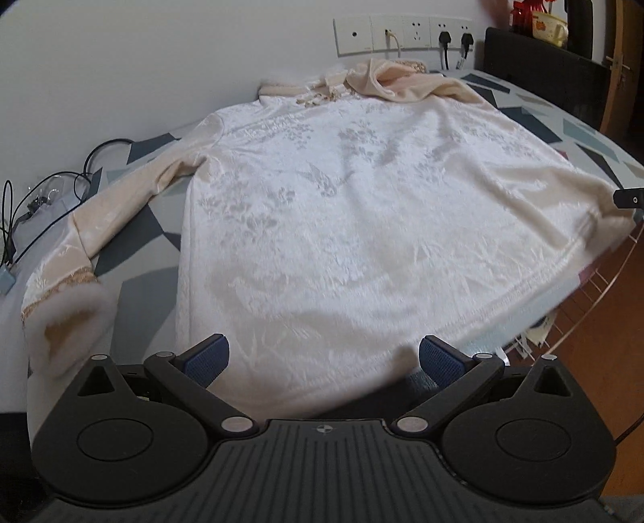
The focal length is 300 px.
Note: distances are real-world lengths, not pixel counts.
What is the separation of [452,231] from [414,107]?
302 mm

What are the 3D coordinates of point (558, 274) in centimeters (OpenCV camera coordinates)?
(19.3, 0.6, 19.4)

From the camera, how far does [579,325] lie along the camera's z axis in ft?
0.57

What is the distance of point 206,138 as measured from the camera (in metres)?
0.43

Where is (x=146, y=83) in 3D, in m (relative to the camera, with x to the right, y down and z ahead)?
(-0.349, -0.363, 0.432)

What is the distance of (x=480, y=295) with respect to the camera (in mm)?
190

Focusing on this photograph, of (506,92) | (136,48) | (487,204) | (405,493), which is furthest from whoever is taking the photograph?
(506,92)

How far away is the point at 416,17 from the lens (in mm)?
502

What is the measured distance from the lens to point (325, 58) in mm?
532

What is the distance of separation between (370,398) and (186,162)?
0.37 meters

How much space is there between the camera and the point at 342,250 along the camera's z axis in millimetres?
232

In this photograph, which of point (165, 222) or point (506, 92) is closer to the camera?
point (165, 222)

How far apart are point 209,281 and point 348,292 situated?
10.7cm

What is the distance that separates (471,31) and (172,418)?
938 mm

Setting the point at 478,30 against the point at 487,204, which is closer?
the point at 487,204

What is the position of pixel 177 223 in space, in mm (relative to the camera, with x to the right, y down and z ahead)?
(-160, -48, 299)

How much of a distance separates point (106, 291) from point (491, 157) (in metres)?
0.47

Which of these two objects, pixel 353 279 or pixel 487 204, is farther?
pixel 487 204

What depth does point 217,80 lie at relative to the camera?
1.612ft

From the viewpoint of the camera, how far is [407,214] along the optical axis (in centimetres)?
25.4

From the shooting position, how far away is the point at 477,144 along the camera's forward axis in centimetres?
33.9

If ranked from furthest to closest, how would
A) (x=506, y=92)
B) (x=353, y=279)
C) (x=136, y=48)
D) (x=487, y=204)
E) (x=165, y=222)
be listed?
1. (x=506, y=92)
2. (x=136, y=48)
3. (x=165, y=222)
4. (x=487, y=204)
5. (x=353, y=279)

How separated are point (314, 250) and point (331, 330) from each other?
0.07 m
